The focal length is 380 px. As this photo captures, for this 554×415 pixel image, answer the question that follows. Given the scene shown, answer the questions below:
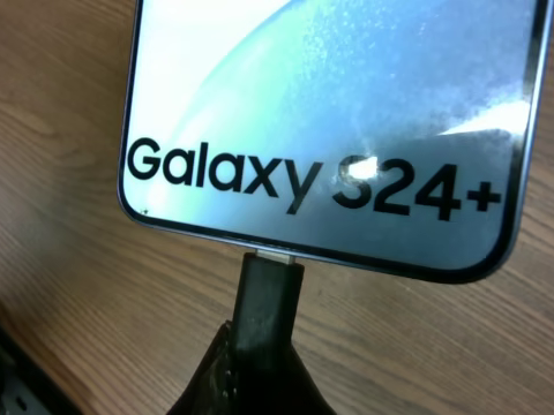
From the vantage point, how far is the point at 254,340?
2.81 inches

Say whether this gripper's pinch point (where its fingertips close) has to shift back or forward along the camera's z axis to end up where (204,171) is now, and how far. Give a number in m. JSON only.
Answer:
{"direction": "back", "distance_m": 0.022}

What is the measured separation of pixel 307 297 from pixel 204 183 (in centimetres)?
22.9

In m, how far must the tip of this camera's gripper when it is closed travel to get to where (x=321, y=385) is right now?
0.208

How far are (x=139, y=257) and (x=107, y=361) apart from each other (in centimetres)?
9.8

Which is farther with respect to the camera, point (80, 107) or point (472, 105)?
point (80, 107)

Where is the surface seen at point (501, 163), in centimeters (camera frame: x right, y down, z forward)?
(3.6, -0.7, 6.2)

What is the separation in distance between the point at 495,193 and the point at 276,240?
0.038m

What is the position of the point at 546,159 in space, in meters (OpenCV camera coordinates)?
(0.177, -0.032, 0.252)

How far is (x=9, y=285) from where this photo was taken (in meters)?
0.377

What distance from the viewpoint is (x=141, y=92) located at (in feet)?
0.245

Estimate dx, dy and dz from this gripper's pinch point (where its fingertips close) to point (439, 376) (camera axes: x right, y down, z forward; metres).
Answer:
(0.113, 0.079, 0.160)

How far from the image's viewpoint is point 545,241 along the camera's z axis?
24.7 centimetres

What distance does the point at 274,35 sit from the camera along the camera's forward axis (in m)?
0.069

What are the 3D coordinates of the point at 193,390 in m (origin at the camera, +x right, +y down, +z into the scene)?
(-0.014, 0.030, 0.062)

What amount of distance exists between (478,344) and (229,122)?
252mm

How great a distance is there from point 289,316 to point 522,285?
0.237 metres

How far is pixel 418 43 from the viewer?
63 mm

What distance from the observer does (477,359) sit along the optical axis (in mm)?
249

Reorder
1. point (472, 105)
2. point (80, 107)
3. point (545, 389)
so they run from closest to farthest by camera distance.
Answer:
point (472, 105), point (545, 389), point (80, 107)

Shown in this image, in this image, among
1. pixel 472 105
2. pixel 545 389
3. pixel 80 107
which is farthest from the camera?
pixel 80 107

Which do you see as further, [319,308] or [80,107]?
[80,107]

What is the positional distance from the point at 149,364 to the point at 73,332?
8.9 centimetres

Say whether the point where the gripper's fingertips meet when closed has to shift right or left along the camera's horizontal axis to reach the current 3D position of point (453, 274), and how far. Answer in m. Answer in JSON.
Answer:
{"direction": "right", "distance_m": 0.033}

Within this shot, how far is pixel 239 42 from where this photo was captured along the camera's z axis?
0.070 metres

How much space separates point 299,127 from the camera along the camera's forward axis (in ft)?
0.223

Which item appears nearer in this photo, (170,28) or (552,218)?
(170,28)
